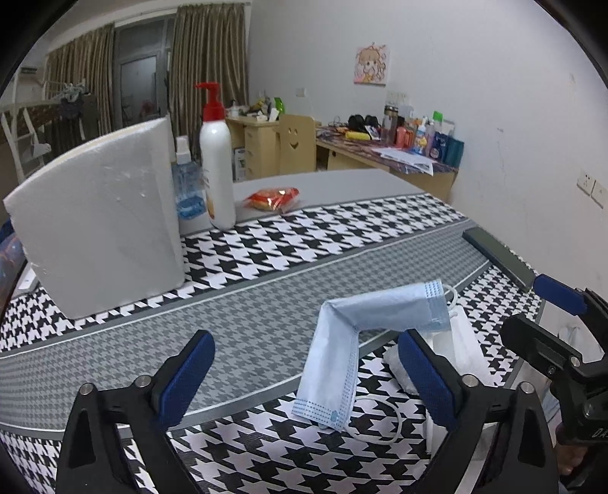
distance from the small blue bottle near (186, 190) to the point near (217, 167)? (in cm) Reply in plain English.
About 9.4 centimetres.
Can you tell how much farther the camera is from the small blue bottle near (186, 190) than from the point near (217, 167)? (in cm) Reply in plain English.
About 5.9 centimetres further away.
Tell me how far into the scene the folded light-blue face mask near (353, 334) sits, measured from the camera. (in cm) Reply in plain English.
18.3 centimetres or so.
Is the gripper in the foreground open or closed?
It is open.
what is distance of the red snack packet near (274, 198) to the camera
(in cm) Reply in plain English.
I'd say 34.6 centimetres.
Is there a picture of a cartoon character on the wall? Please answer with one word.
Yes
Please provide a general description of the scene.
The photo shows an indoor room with a table in the foreground covered by a black, white and grey patterned cloth, on which several household items rest. Behind it, cluttered desks stand near a pale wall, and long curtains hang beside a glazed door. Dark robotic gripper parts with blue pads are visible along the lower and right edges.
